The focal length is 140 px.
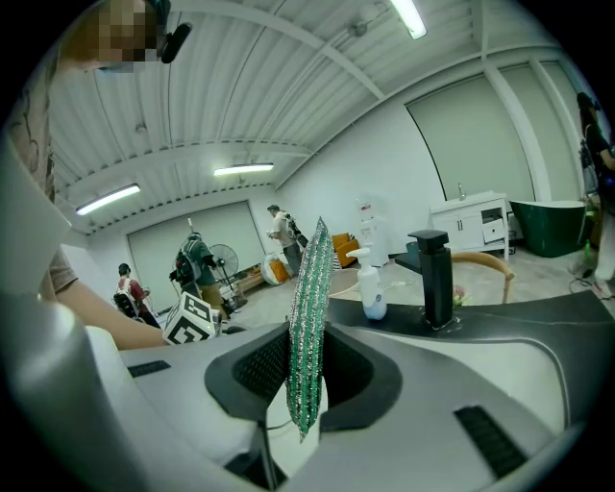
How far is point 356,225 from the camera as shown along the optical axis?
3.05 meters

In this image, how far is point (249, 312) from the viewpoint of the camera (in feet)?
8.16

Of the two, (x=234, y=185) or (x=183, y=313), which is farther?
(x=234, y=185)

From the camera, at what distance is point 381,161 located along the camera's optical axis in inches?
86.26

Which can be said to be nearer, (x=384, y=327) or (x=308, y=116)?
(x=384, y=327)

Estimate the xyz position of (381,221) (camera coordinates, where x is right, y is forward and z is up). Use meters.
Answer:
(1.393, 2.564, 0.557)

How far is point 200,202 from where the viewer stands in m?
3.22

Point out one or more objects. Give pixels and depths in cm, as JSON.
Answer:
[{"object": "black faucet", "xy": [436, 274], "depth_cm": 18.9}]

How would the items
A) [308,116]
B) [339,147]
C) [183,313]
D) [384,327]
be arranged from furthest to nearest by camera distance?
[339,147], [308,116], [384,327], [183,313]

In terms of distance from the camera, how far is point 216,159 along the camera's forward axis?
2.24 m

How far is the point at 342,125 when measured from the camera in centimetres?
223.2

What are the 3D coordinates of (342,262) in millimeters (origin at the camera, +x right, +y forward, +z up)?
(699, 2874, -247)

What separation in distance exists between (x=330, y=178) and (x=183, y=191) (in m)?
3.47

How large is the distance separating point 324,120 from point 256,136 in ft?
4.33

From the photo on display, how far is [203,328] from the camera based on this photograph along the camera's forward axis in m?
0.18

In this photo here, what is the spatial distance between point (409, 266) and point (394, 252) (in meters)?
2.72

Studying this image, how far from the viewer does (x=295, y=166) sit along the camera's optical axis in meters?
3.55

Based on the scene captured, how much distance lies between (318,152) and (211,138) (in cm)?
232.0
